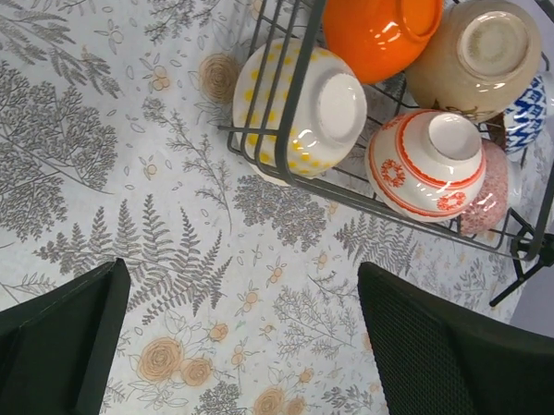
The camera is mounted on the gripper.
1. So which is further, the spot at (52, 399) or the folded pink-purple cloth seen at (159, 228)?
No folded pink-purple cloth in view, so I can't say.
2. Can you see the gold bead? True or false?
False
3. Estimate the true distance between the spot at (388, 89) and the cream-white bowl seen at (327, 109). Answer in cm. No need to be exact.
18 centimetres
